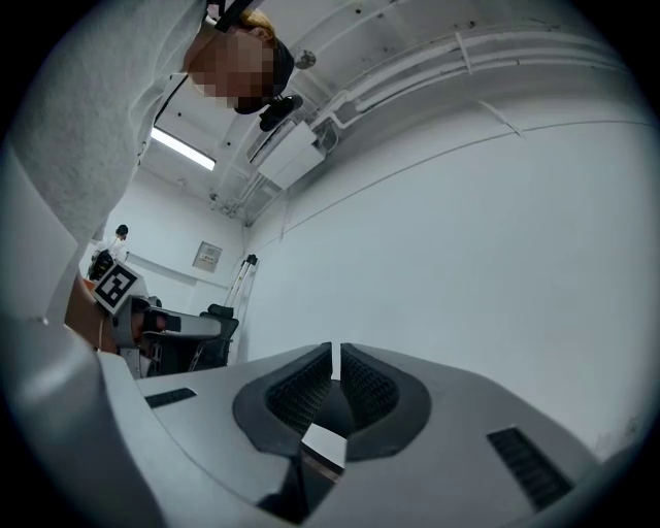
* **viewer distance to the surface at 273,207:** 8.8 feet.
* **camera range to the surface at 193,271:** 7.9 feet.
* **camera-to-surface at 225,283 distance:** 9.2 feet.
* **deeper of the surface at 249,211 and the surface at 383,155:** The surface at 249,211.
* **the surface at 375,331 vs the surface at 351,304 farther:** The surface at 351,304.
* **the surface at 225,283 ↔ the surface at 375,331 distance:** 10.3 feet.
